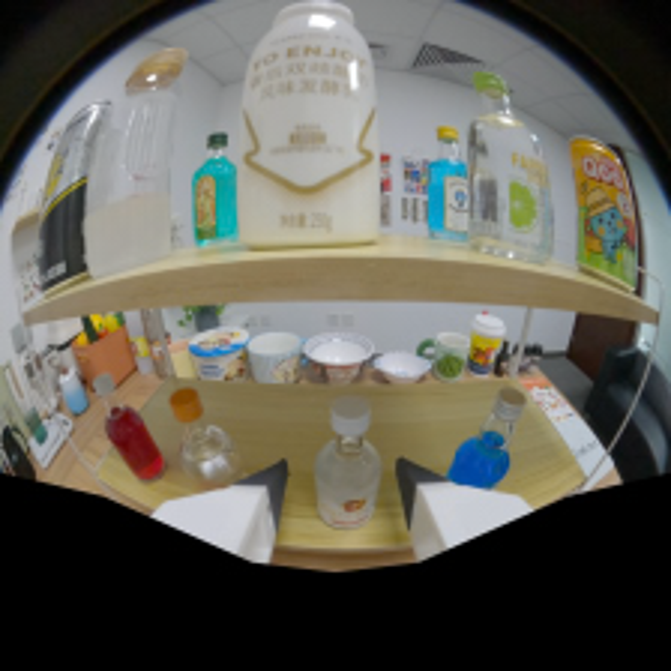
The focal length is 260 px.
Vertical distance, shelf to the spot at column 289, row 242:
172 millimeters
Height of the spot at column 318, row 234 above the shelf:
173 millimeters
